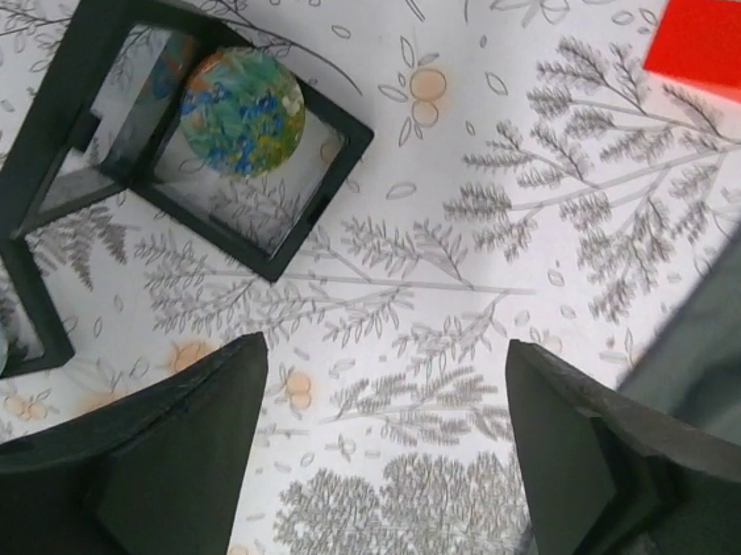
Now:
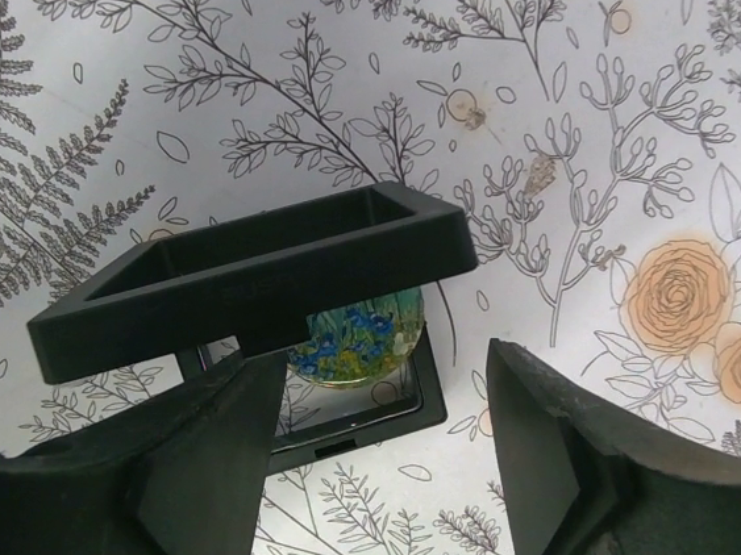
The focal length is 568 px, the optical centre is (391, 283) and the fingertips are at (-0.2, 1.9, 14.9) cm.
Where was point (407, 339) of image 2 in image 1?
[292, 98]
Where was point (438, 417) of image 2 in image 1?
[368, 139]
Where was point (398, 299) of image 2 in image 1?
[263, 77]
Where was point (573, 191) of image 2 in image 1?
out of view
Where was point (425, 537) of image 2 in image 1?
[448, 231]
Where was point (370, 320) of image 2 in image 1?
[258, 105]
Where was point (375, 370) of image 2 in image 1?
[289, 135]
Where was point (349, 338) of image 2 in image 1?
[255, 128]
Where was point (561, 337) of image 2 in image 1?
[423, 5]
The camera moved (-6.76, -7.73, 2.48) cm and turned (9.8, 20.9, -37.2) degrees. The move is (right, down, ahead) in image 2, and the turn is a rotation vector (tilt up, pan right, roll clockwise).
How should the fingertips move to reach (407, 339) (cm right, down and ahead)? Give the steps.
Same point in image 1: (292, 98)
Lens distortion: small
Corrected for the turn = (292, 98) rotated by (-9.8, -20.9, 37.2) degrees = (196, 93)
Disparity in y = 93 - 339 = -246 px
Pixels from centre = 93 - 283 = -190 px
Depth = (focal length * move down - pixels from centre * move ahead) / disparity = (568 * (-7.73) - (-190) * 2.48) / (-246) = (-4390.64 - (-471.2)) / (-246) = -3919.44 / (-246) = 15.9 cm
Right of the camera = (x - centre x) * depth / focal length = (407 - 391) * 15.9 / 568 = 0.4 cm
Down from the camera = (y - centre y) * depth / focal length = (339 - 283) * 15.9 / 568 = 1.6 cm
From the fingertips = (right, down, depth) - fingertips = (0.4, 1.6, 15.9) - (-0.2, 1.9, 14.9) = (0.6, -0.3, 1.0) cm
Between the fingers? maybe
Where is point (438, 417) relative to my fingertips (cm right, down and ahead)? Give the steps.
Same point in image 1: (368, 139)
Lens distortion: small
Corrected for the turn = (368, 139) rotated by (-9.8, -20.9, 37.2) degrees = (234, 177)
Disparity in y = 177 - 417 = -240 px
Pixels from centre = 177 - 283 = -106 px
Depth = (focal length * move down - pixels from centre * move ahead) / disparity = (568 * (-7.73) - (-106) * 2.48) / (-240) = (-4390.64 - (-262.88)) / (-240) = -4127.76 / (-240) = 17.2 cm
Right of the camera = (x - centre x) * depth / focal length = (438 - 391) * 17.2 / 568 = 1.4 cm
Down from the camera = (y - centre y) * depth / focal length = (417 - 283) * 17.2 / 568 = 4.1 cm
From the fingertips = (right, down, depth) - fingertips = (1.4, 4.1, 17.2) - (-0.2, 1.9, 14.9) = (1.6, 2.2, 2.3) cm
Between the fingers? no
